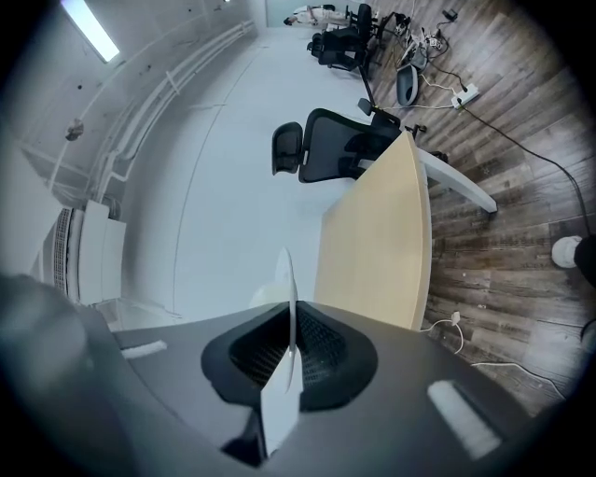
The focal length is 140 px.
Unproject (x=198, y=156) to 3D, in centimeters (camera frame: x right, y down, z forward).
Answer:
(-106.8, -87.3, 118.5)

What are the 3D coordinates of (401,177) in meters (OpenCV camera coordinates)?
(0.294, -0.169, 0.329)

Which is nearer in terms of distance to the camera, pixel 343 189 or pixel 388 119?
pixel 388 119

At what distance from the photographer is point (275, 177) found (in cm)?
123.6

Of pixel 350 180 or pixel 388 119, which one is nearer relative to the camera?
pixel 388 119

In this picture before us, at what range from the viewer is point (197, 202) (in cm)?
115.2

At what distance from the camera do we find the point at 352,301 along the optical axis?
542 mm

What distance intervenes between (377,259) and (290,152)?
0.684m

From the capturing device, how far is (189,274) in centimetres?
109.7

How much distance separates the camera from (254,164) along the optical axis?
1.230 m

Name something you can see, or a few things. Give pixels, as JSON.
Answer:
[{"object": "plate", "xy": [288, 280]}]

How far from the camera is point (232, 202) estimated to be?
118.4 centimetres

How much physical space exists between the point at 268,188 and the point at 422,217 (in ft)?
3.880

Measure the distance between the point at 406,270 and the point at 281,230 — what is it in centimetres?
100.6

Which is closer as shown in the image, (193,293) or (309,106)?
(193,293)

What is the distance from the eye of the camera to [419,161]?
11.05 inches

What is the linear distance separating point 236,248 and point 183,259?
0.558m

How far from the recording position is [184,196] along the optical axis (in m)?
1.143
